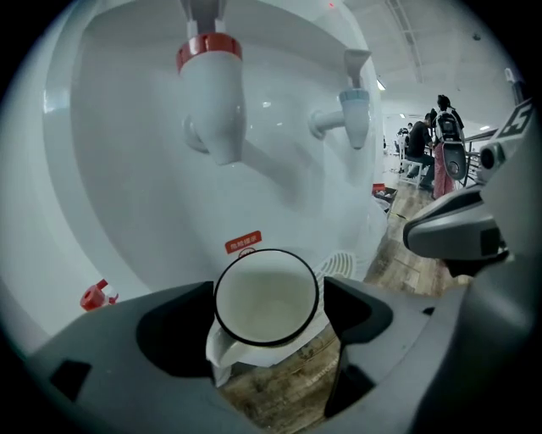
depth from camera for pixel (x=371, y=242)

Pixel (x=371, y=242) has a depth from the camera of 38.7 cm.

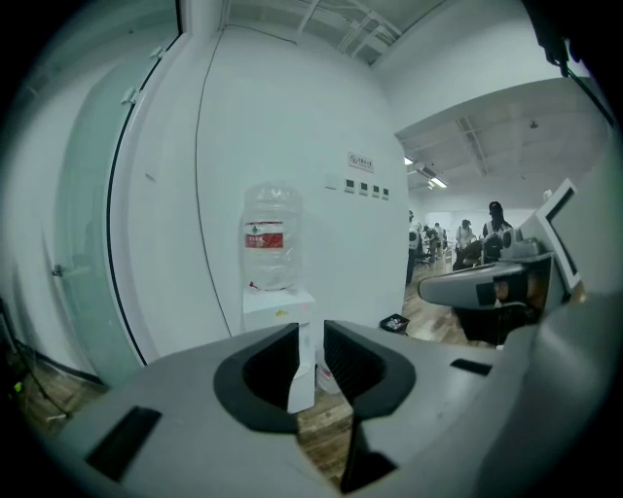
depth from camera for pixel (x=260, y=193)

Pixel (x=260, y=193) has a depth from the camera of 53.5 cm.

